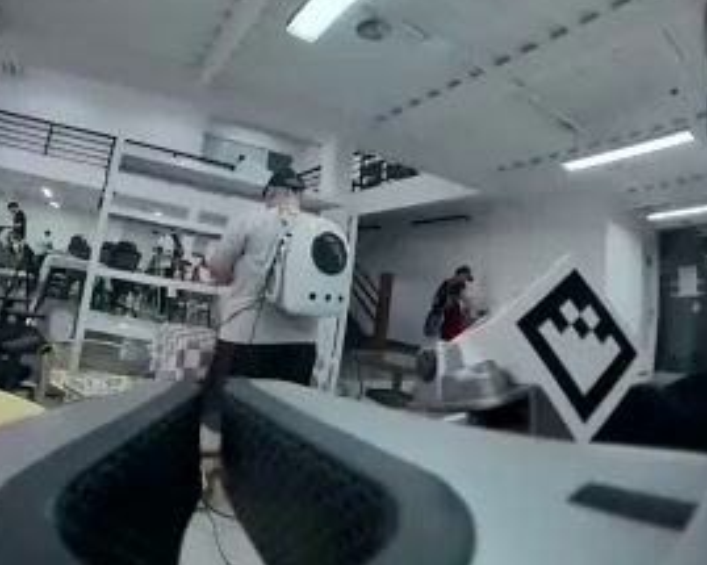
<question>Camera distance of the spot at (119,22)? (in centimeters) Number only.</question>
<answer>217.7</answer>
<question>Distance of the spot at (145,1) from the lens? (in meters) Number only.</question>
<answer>1.989</answer>
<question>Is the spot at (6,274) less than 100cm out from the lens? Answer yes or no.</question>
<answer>No</answer>
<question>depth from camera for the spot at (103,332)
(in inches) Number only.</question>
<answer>90.0</answer>
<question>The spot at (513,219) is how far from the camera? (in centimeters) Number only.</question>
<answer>586.2</answer>
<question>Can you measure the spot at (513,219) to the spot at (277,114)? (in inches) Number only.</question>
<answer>152.8</answer>
